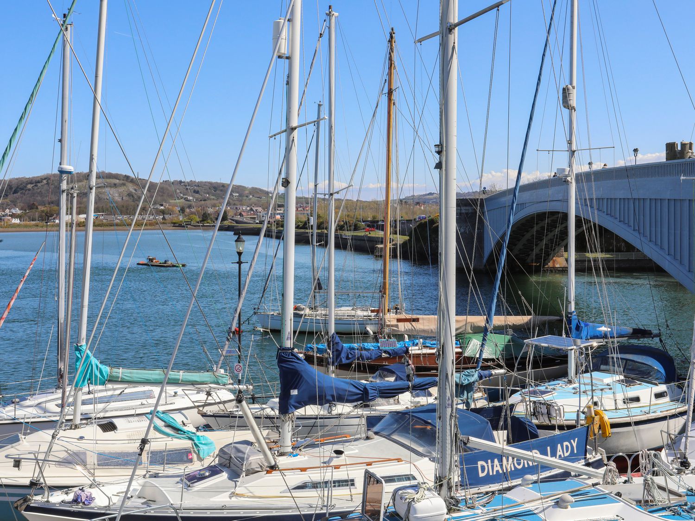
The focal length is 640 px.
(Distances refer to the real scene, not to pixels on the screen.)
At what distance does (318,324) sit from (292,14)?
872 inches

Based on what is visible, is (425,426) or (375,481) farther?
(425,426)

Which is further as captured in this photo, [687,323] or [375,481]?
[687,323]

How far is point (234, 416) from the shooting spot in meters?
15.6

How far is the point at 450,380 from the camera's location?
7758 millimetres

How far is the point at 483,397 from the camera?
17.0 metres

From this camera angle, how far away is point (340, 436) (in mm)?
12164

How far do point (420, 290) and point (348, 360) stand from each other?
30.6 meters

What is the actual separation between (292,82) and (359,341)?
21.0 meters

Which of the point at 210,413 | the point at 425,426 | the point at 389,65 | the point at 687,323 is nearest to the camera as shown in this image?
the point at 425,426

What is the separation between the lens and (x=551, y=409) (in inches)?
561

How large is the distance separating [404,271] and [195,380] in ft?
157

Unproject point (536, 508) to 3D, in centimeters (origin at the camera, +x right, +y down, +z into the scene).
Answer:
(241, 317, 815)

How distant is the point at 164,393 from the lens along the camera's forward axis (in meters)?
16.3

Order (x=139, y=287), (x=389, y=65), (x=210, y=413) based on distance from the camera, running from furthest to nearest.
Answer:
1. (x=139, y=287)
2. (x=389, y=65)
3. (x=210, y=413)

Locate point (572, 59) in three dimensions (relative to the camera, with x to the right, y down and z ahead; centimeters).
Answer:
(643, -574, 1819)

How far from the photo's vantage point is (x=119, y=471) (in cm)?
1139

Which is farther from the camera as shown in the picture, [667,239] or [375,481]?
[667,239]

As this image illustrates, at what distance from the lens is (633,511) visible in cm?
802

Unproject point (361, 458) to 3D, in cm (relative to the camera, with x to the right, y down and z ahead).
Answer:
(23, 323, 1037)

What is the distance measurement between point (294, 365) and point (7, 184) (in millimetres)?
8172

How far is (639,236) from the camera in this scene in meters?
28.1

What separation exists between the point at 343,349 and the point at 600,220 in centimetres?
1849
